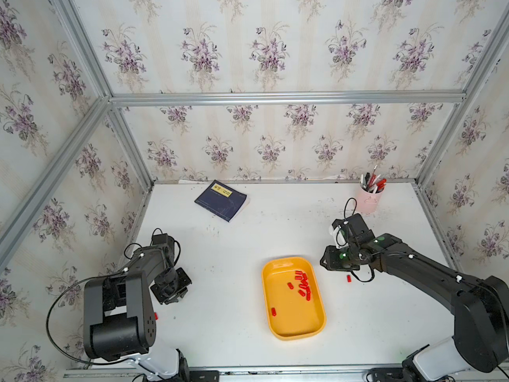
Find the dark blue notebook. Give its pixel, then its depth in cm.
(227, 202), 114.3 cm
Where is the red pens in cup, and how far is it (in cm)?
(372, 182), 108.6 cm
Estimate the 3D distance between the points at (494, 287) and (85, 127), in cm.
103.4
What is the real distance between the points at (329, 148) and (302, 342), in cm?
73.1
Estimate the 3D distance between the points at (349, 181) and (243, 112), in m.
0.553
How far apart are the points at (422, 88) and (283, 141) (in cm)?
51.7
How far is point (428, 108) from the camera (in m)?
1.029
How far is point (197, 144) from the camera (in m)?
1.134
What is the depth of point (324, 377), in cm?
76.5
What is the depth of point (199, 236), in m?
1.068
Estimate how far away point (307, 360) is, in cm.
79.3
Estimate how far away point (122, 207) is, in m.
1.086
